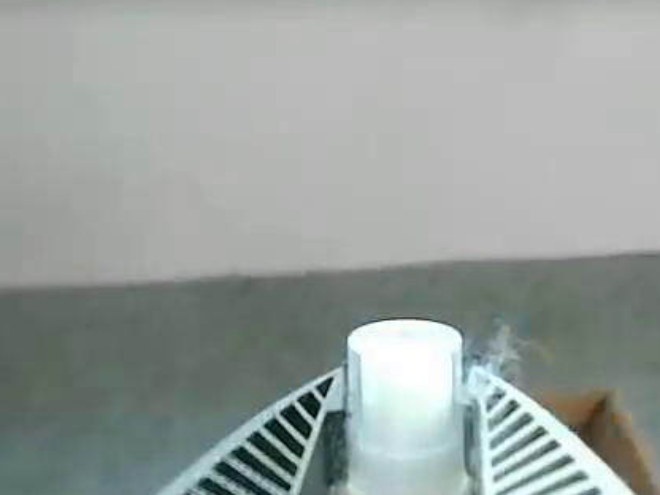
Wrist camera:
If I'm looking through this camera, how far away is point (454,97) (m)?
0.46 meters
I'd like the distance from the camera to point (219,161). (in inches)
19 inches
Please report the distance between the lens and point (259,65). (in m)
0.44 meters
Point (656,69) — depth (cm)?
45 centimeters
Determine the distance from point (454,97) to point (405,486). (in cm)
37 centimeters
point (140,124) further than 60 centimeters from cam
No
